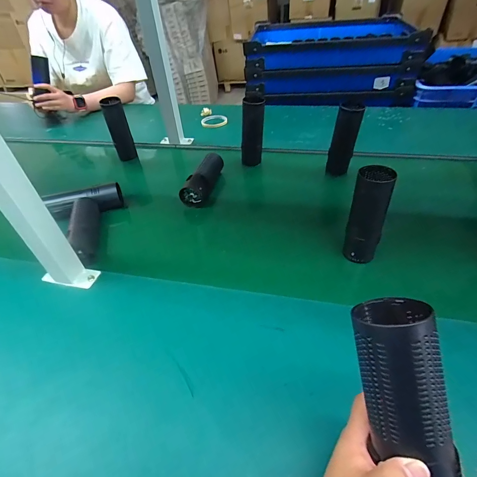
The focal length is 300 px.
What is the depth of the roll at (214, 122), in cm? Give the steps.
Endpoints: (200, 123), (228, 120)
Real span ≈ 9.3 cm
Span in the image = √((228 - 200)² + (123 - 120)²) = 28 px
Distance = focal length × real span / span in the image = 300 × 9.3 / 28 = 99.6 cm
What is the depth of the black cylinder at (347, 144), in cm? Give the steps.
Endpoints: (353, 102), (335, 176)
Real span ≈ 18.4 cm
Span in the image = √((353 - 335)² + (176 - 102)²) = 76 px
Distance = focal length × real span / span in the image = 300 × 18.4 / 76 = 72.6 cm
